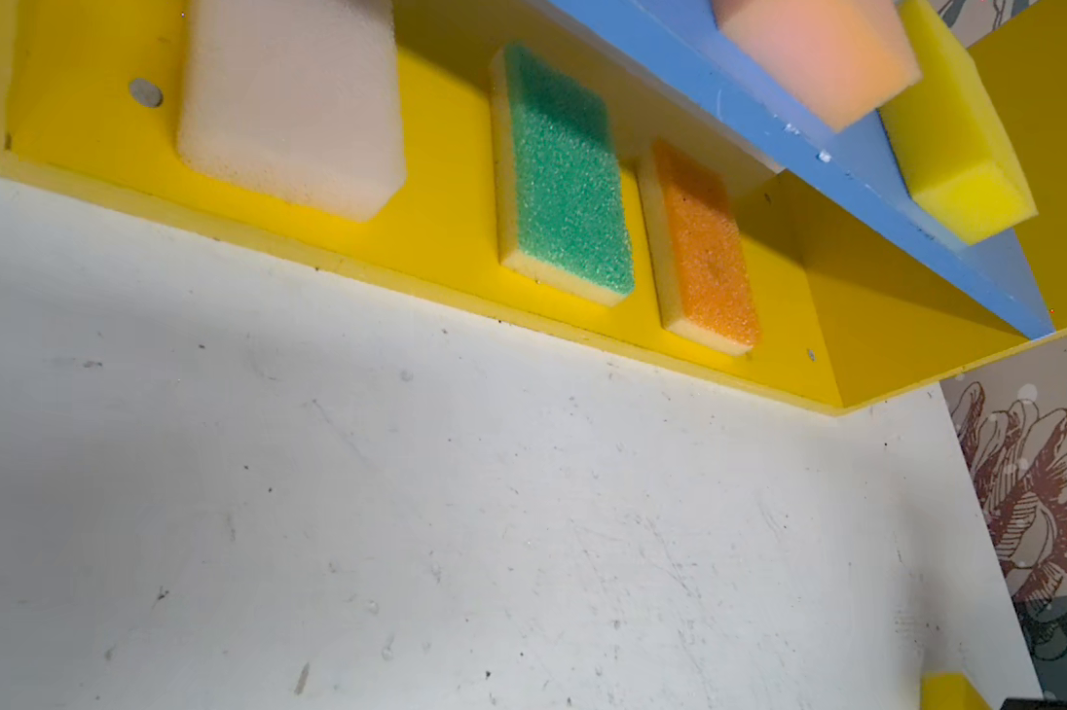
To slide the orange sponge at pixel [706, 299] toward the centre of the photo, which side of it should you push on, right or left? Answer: Right
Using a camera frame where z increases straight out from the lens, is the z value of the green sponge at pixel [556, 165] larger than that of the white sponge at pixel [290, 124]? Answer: Yes
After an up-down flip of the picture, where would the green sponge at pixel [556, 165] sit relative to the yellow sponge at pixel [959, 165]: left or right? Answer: Left
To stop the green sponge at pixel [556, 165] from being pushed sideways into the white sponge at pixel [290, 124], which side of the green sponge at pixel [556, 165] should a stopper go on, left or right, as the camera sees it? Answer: Left
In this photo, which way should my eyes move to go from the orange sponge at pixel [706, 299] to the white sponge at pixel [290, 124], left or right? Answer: Left
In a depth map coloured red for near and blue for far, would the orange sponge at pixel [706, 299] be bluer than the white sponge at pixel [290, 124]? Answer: Yes
